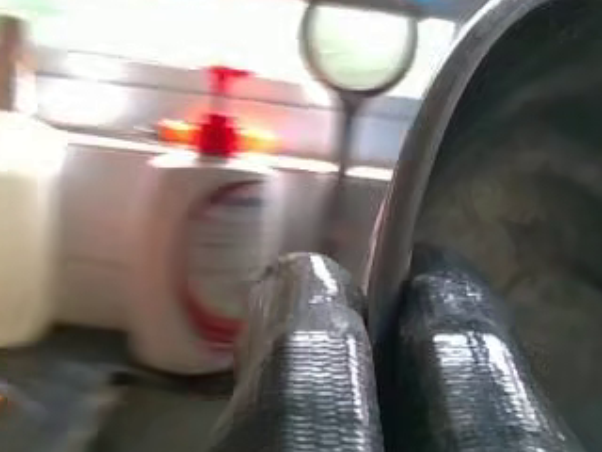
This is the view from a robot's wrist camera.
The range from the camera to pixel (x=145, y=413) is forty-five centimetres.
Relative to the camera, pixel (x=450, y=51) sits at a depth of eleven centimetres.
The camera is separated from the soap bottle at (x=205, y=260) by forty-five centimetres.
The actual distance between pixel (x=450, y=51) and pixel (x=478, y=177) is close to five centimetres.
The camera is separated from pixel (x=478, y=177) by sixteen centimetres.
